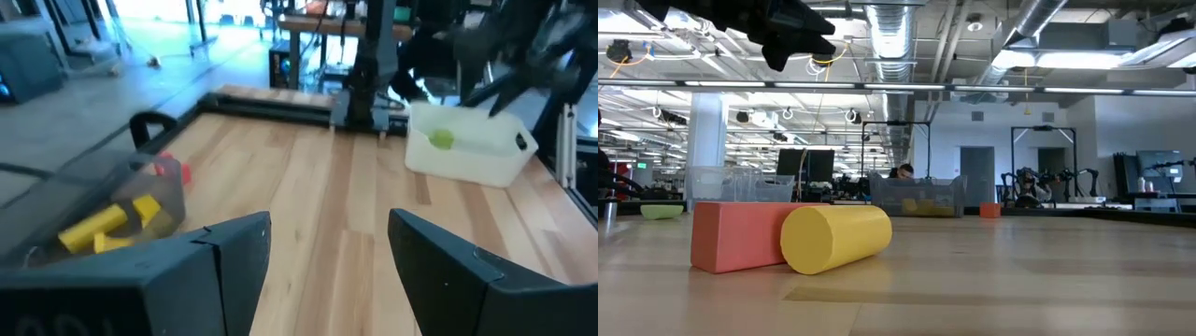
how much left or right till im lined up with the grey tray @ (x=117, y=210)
Left: 265 mm.

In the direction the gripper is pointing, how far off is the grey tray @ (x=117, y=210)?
272 mm.

